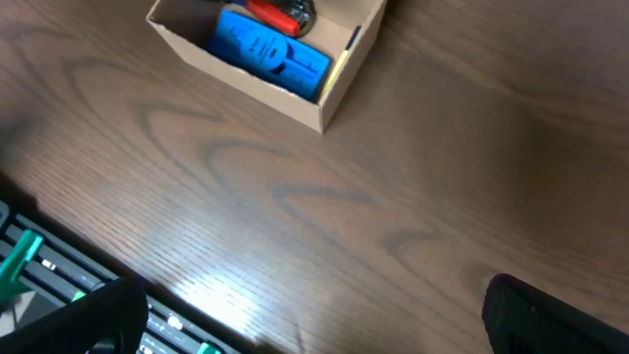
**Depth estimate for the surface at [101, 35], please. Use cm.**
Around 44.2 cm.

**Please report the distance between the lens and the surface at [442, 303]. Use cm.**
I'd estimate 39.2 cm.

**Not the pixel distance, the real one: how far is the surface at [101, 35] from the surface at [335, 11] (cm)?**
About 29.4 cm, straight-line.

